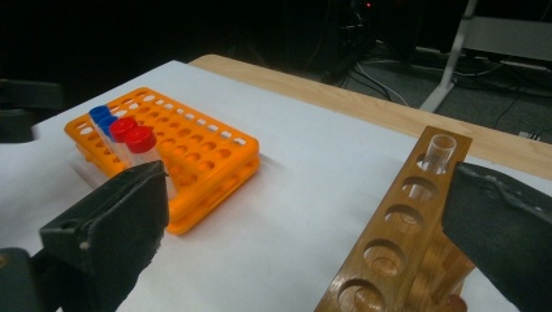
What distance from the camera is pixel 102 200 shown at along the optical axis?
0.206 ft

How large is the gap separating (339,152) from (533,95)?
5.608 ft

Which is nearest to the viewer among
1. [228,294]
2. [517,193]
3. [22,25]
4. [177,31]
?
[517,193]

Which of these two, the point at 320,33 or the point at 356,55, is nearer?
the point at 320,33

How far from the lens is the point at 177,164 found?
0.288 metres

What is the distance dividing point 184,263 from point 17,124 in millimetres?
170

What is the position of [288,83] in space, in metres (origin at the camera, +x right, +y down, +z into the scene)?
(0.024, -0.136, 0.534)

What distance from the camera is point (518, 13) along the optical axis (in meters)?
1.426

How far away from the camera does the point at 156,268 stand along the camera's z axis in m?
0.256

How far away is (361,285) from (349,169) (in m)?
0.189

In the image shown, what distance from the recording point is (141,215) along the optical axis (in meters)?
0.071

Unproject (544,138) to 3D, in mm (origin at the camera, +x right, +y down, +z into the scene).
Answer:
(1175, -75, 1228)

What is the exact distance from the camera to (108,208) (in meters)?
0.061

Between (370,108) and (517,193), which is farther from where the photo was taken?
(370,108)

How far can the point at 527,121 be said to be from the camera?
4.323 feet

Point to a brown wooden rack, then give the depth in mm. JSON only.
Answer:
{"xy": [402, 239], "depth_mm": 163}

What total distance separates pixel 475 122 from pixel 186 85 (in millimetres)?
1391

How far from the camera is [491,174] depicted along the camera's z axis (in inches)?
2.83
